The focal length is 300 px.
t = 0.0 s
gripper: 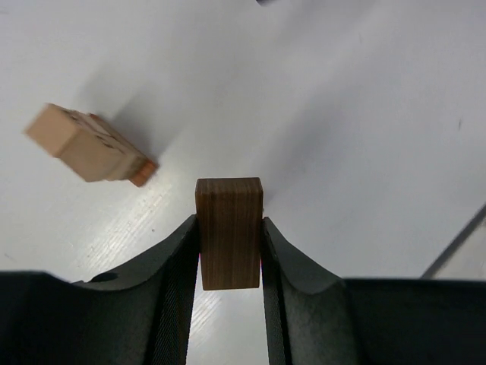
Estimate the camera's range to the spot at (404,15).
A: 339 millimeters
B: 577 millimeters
A
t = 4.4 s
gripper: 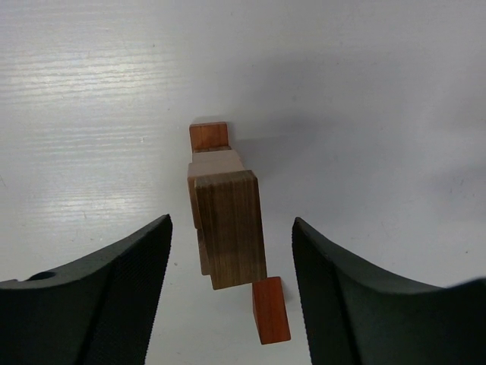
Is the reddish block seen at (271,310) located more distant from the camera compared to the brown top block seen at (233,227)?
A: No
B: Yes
B
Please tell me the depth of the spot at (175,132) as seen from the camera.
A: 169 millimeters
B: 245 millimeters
B
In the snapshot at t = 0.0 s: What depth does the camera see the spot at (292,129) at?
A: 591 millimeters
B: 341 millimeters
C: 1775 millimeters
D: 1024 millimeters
B
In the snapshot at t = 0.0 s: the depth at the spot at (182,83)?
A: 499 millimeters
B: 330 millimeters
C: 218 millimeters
B
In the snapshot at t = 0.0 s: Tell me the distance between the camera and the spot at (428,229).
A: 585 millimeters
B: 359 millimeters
B
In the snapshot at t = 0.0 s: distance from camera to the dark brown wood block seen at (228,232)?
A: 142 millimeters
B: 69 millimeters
A
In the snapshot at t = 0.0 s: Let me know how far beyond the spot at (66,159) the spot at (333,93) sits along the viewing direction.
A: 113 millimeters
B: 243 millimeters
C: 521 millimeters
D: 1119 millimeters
A
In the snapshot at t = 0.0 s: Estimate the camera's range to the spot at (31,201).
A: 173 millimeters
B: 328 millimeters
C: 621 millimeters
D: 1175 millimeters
B
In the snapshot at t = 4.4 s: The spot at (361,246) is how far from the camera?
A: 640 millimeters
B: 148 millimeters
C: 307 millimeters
C
